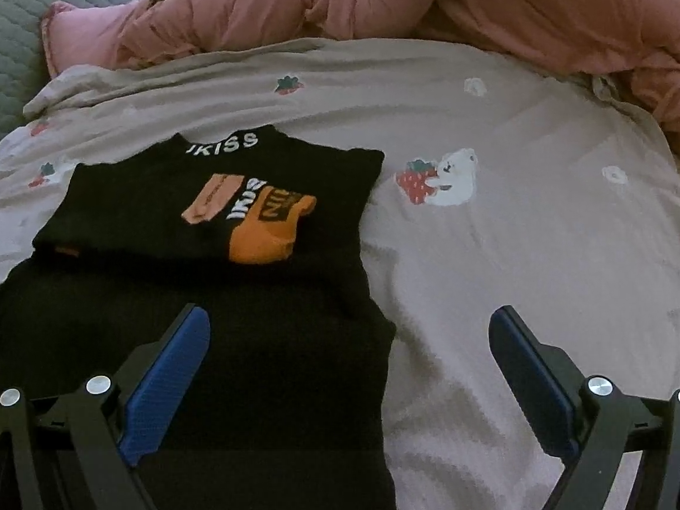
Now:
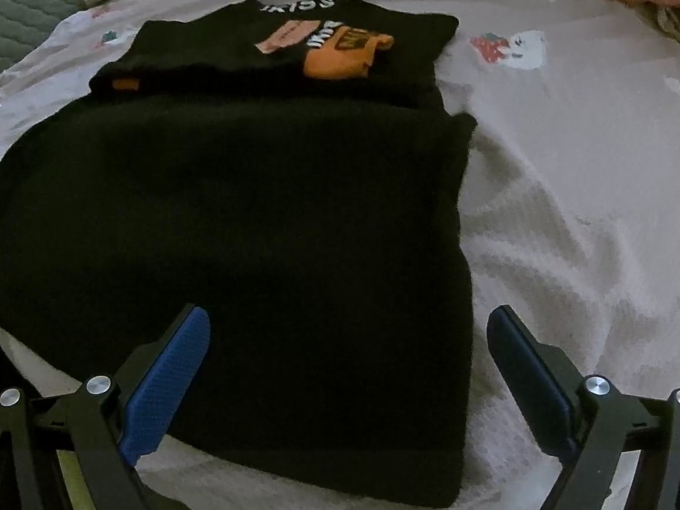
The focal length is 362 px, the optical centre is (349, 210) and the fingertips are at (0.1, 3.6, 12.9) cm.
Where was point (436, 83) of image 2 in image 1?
[360, 254]
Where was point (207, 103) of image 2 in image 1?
[143, 296]
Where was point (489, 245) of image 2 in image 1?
[413, 441]
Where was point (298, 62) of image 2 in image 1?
[223, 248]
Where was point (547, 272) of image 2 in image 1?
[465, 465]
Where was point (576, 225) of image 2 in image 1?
[498, 407]
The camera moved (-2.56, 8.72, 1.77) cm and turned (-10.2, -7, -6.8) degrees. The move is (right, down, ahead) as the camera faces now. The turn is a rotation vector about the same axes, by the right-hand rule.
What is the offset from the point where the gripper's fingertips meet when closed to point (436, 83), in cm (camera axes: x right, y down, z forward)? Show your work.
In image 1: (360, 254)
Lens distortion: too large to triangulate
Depth by eye ~ 27.9 cm
Right of the camera ~ 7.1 cm
Down from the camera ~ -10.5 cm
From the fingertips = (right, down, depth) - fingertips = (7.1, -10.5, 27.9) - (0.1, 3.6, 12.9) = (7.0, -14.1, 15.0) cm
Would closing now pinch that exact spot? no
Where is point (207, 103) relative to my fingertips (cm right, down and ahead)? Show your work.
In image 1: (143, 296)
Lens distortion: too large to triangulate
Depth by eye ~ 25.6 cm
Right of the camera ~ -11.0 cm
Down from the camera ~ -8.3 cm
From the fingertips = (right, down, depth) - fingertips = (-11.0, -8.3, 25.6) - (0.1, 3.6, 12.9) = (-11.1, -11.9, 12.7) cm
Would closing now pinch that exact spot? no
